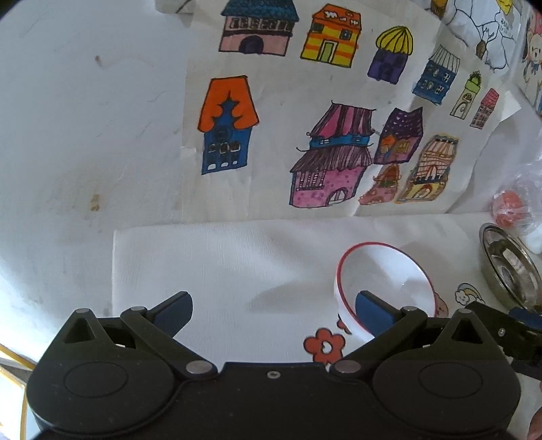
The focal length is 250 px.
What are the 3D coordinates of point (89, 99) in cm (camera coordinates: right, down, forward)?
(-12.7, -9.3, 12.2)

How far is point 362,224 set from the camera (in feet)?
0.890

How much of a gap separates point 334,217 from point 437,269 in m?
0.137

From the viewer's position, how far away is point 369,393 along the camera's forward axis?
4.8cm

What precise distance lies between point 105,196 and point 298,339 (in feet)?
0.646

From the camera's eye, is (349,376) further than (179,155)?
No

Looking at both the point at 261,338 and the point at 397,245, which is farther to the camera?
the point at 397,245

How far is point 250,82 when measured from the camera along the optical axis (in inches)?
5.96

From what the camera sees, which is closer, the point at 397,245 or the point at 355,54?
the point at 355,54

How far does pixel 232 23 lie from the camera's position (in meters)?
0.116

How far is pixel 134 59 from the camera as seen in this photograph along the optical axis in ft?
0.379

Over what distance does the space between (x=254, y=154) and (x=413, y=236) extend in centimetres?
21.3

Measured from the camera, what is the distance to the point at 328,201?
25.8 centimetres

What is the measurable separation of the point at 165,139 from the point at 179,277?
0.106 meters

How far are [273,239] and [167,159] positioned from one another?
0.116 m

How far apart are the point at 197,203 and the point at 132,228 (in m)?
0.066

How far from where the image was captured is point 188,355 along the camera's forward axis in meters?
0.064

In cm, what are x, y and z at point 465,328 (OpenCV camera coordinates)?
(7.4, 3.6, 7.1)

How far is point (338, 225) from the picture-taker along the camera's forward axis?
26.2 centimetres

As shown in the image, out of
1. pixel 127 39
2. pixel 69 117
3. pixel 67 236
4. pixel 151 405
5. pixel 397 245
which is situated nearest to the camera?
pixel 151 405

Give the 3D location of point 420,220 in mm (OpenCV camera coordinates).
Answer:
(198, -17, 299)

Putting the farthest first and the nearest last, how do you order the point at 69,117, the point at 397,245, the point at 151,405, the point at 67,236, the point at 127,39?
the point at 397,245 → the point at 67,236 → the point at 69,117 → the point at 127,39 → the point at 151,405

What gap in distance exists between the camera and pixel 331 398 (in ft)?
0.156
